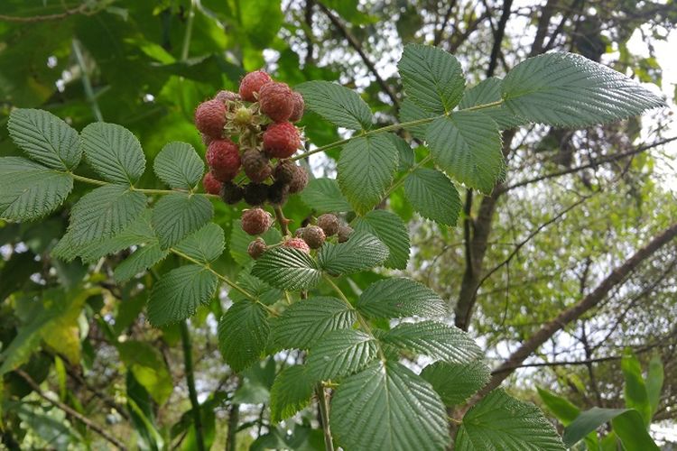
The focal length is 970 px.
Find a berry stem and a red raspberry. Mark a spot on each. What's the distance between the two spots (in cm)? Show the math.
Berry stem: pixel (389, 128), depth ≈ 29.1 cm
Red raspberry: pixel (223, 159), depth ≈ 27.9 cm
Offset across the image ≈ 4.9 cm
Depth offset = 29.1 - 27.9 = 1.2 cm
Distance = √(offset across the image² + depth offset²) = √(4.9² + 1.2²) = 5.0 cm
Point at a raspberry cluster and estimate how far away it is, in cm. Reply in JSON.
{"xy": [253, 141], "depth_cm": 28.6}
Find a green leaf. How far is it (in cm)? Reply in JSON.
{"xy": [572, 92], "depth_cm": 27.8}
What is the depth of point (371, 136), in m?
0.291
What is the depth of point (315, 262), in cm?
27.5
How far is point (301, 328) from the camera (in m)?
0.261
